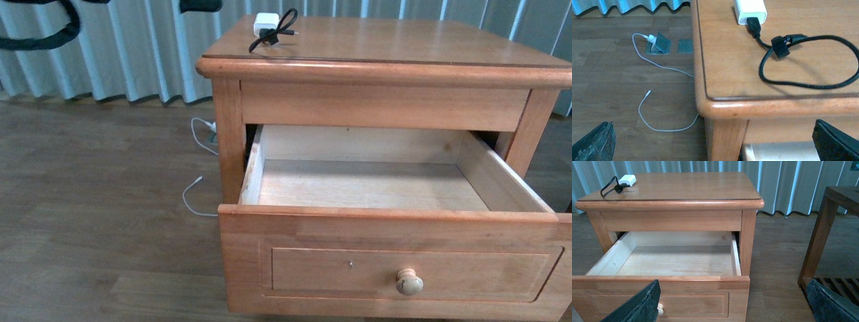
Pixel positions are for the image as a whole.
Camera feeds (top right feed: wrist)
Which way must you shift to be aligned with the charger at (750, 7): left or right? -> Right.
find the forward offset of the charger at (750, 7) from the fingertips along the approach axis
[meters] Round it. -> About 0.25m.
